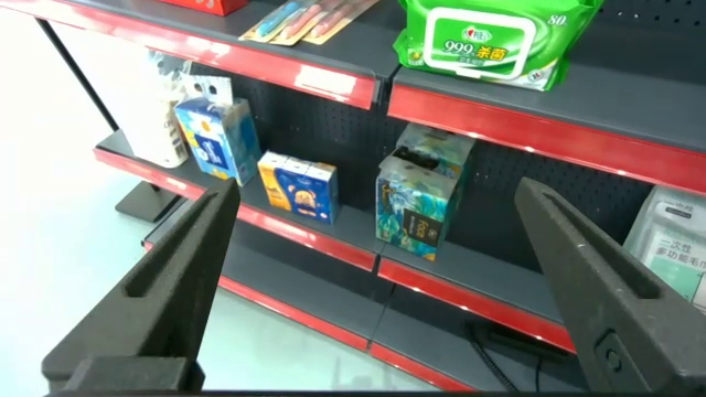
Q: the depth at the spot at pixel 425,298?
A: 104.2 cm
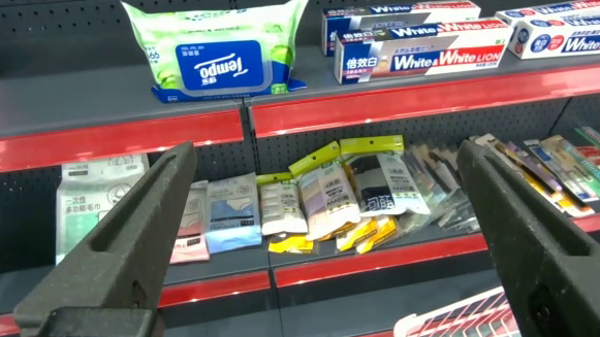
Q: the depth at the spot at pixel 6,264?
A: 74.1 cm
